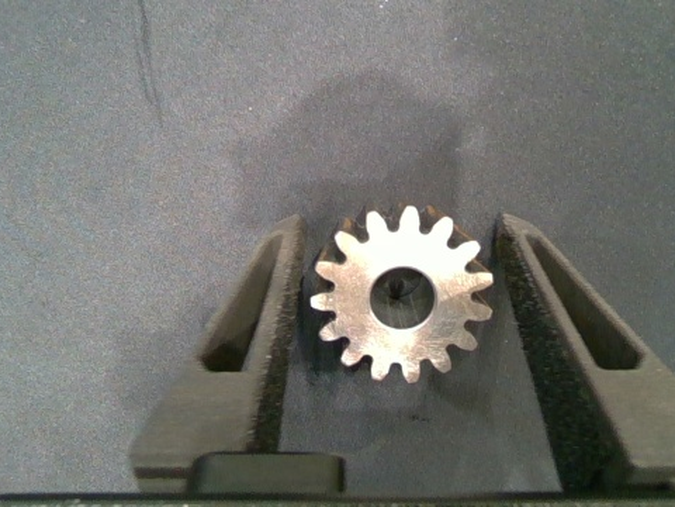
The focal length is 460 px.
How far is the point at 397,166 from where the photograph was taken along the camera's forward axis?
0.121 meters

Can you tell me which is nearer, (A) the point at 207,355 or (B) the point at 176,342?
(A) the point at 207,355

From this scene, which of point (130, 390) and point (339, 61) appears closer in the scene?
point (339, 61)

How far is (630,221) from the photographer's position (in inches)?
4.75

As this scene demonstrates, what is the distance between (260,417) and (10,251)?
10.5cm

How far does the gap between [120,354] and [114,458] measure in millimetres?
36

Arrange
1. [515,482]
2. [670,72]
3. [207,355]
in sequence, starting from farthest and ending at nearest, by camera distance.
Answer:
[515,482], [670,72], [207,355]

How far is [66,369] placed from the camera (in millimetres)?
140

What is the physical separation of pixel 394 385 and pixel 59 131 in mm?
117

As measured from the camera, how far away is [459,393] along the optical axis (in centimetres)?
13.4

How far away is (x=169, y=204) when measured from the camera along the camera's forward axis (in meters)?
0.128

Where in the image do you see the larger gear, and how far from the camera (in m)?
(401, 293), 0.116 m

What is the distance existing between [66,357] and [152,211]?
5.3 cm

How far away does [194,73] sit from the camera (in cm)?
12.0

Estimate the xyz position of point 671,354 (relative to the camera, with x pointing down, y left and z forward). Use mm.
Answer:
(29, -97, 127)

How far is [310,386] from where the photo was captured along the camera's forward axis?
0.447ft

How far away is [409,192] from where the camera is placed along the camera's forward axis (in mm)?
123

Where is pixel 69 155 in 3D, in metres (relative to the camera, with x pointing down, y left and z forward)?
(-0.027, 0.073, 0.126)
